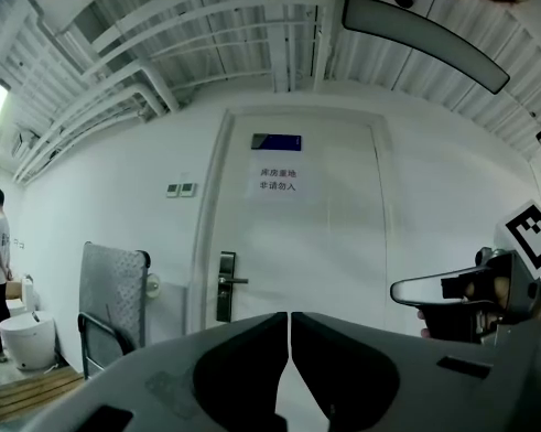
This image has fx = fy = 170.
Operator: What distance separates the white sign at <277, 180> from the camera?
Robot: Approximately 85 cm.
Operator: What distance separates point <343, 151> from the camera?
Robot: Approximately 88 cm.
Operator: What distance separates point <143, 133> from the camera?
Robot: Approximately 118 cm.
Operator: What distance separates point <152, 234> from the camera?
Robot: Approximately 88 cm.
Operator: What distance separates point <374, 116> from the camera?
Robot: Approximately 95 cm.
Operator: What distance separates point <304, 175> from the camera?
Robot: Approximately 85 cm.
